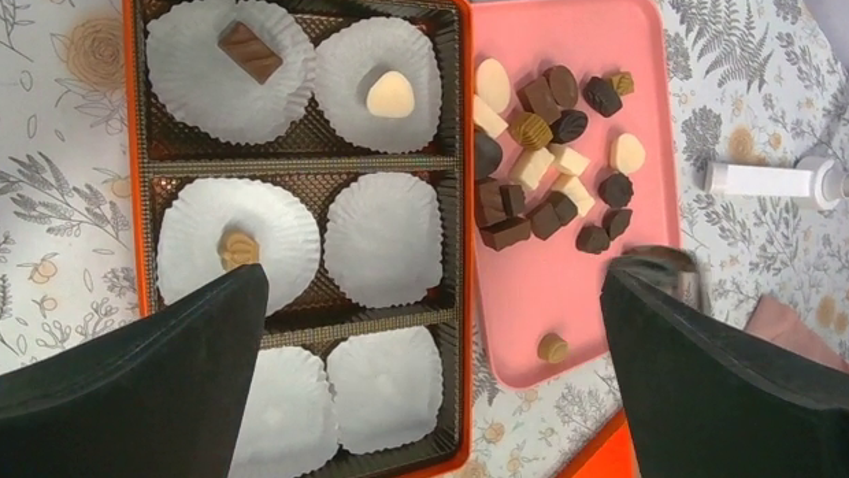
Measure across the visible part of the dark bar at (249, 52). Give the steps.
Physical size ≈ 3.5 cm
Edges: (226, 29), (271, 73)
Size in pixels = sqrt((271 - 226)^2 + (73 - 29)^2) = 63 px
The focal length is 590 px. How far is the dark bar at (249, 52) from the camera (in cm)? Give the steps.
Distance = focal length * physical size / size in pixels = 590 * 3.5 / 63 = 32.8 cm
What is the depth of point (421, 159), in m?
0.388
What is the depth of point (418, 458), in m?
0.407
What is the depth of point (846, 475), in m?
0.061
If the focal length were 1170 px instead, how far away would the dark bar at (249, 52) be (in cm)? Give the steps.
Distance = focal length * physical size / size in pixels = 1170 * 3.5 / 63 = 65.0 cm
